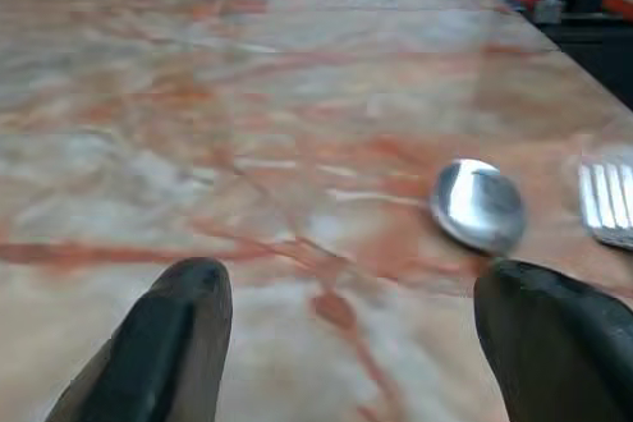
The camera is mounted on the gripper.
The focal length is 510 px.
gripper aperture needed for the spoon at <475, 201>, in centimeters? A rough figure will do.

4 cm.

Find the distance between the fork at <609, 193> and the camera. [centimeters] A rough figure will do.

24 cm.

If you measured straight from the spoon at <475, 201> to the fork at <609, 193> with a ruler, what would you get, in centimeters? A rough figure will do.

8 cm.

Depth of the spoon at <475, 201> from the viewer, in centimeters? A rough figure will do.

22 cm.

